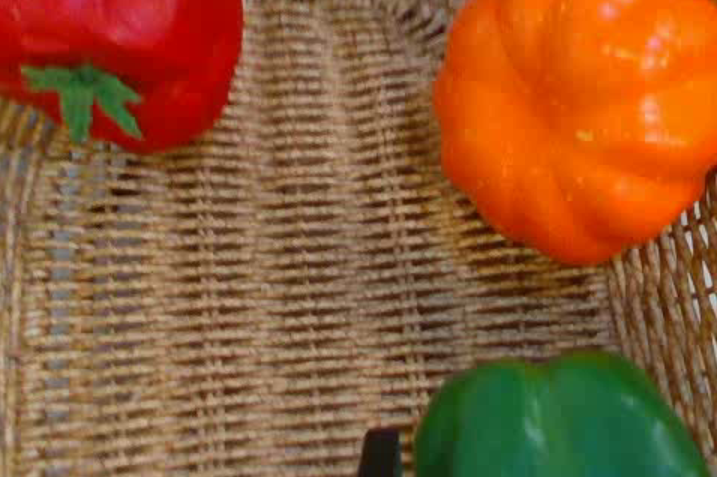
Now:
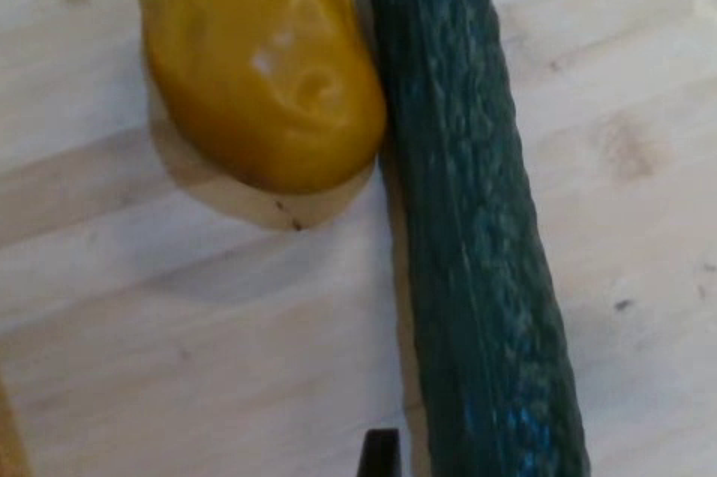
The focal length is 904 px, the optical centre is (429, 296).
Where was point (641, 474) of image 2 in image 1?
out of view
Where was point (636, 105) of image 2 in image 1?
out of view
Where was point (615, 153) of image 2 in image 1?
out of view
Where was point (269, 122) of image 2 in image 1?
out of view
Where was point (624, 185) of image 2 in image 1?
out of view
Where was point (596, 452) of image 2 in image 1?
out of view
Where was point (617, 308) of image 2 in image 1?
out of view
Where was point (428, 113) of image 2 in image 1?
out of view
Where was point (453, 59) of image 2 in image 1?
out of view
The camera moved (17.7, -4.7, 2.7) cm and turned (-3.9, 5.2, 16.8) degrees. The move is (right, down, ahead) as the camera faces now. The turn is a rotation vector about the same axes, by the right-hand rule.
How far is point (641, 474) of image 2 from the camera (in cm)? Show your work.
Same point in image 1: out of view, so can't triangulate
Depth by eye ≈ 24.7 cm
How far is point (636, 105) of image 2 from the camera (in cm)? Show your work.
Same point in image 1: out of view, so can't triangulate
Depth by eye ≈ 28.3 cm
